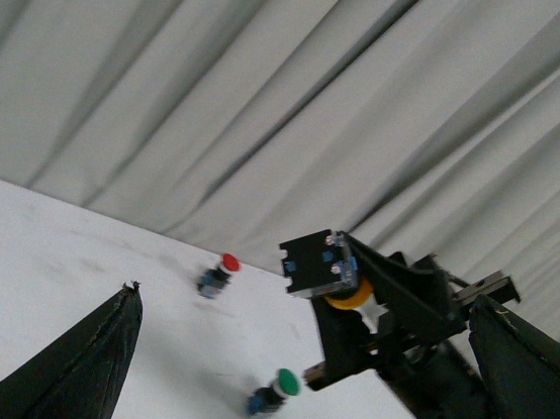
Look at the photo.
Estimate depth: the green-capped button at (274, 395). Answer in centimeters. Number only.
52.0

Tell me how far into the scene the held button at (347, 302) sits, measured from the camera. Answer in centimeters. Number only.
28.6

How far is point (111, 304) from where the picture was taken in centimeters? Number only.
8.8

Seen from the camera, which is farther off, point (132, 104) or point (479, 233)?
point (479, 233)

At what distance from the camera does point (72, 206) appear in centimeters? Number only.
60.4

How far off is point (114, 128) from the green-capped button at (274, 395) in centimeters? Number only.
41.1

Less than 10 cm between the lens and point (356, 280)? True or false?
False.

